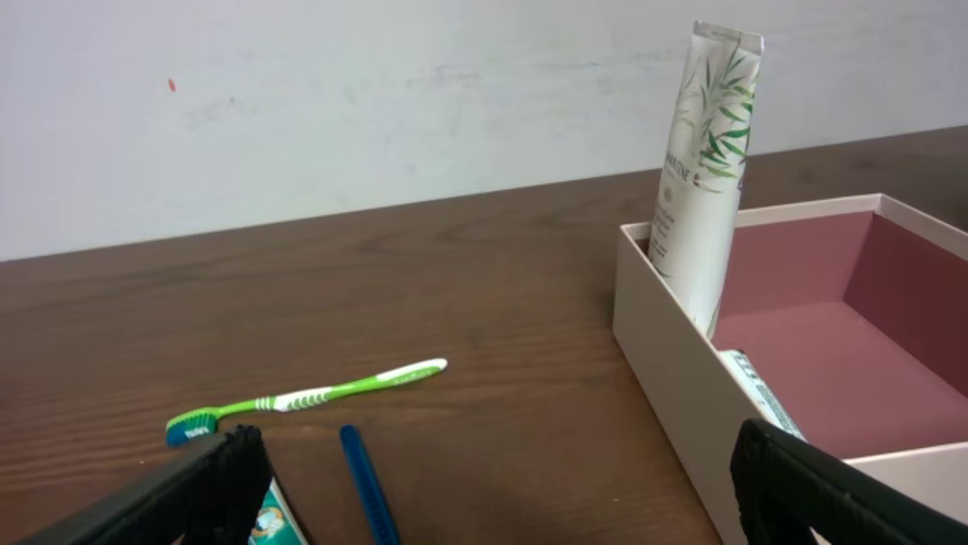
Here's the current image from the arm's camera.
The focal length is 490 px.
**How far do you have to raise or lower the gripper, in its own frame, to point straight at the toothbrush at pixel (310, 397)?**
14.9 centimeters down.

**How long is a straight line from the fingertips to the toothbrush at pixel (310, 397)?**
26.9 centimeters.

